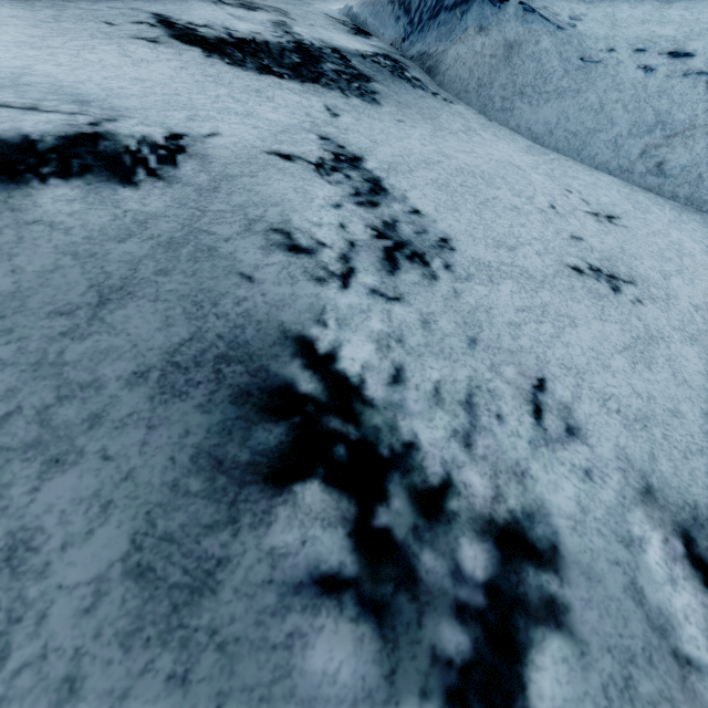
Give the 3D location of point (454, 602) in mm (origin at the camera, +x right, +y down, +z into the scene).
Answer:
(142, 351, 500)

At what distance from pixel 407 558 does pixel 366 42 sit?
3.90 metres

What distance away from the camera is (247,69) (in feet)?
5.56

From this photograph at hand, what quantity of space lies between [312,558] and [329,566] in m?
0.03

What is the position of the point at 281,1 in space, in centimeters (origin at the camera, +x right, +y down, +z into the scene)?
(-91, -442, 444)

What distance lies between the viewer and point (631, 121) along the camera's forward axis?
251 centimetres

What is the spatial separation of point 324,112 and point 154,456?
1.72m

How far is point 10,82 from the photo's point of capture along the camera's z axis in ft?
3.45

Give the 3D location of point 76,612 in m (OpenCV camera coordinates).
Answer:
(-0.34, 0.32, 0.43)

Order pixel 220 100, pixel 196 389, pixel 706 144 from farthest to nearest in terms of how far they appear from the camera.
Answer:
pixel 706 144, pixel 220 100, pixel 196 389

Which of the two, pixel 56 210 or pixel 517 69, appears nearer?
pixel 56 210

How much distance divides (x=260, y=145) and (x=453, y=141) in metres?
1.32

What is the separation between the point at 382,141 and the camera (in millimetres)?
1629

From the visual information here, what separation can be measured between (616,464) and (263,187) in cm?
111

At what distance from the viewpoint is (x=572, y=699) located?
0.47 metres

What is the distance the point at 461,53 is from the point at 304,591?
3827 mm

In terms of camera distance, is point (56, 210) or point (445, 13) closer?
point (56, 210)

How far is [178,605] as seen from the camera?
1.48 ft

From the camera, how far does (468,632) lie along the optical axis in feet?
1.59

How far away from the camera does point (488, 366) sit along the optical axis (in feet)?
2.70

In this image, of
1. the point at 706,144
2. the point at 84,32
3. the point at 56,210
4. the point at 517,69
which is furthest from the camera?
the point at 517,69

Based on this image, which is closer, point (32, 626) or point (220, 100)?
point (32, 626)

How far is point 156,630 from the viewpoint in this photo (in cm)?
43
